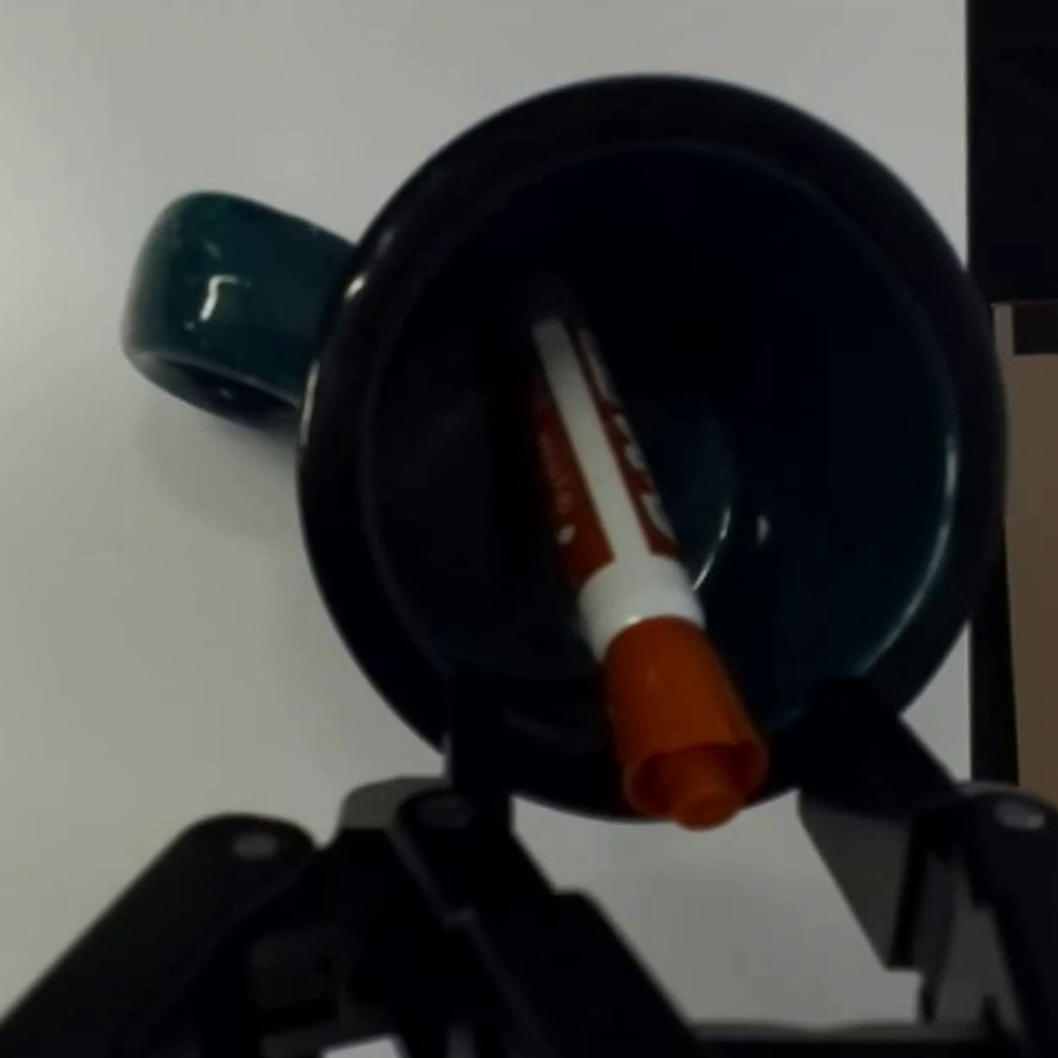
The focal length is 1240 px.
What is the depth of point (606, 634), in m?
0.184
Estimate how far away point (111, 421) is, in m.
0.248
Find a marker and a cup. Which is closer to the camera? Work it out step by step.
Marker: pixel (680, 726), depth ≈ 16.5 cm
Cup: pixel (748, 251), depth ≈ 20.8 cm
Comparison: 16.5 < 20.8
Closer to the camera: marker
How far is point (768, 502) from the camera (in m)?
0.238
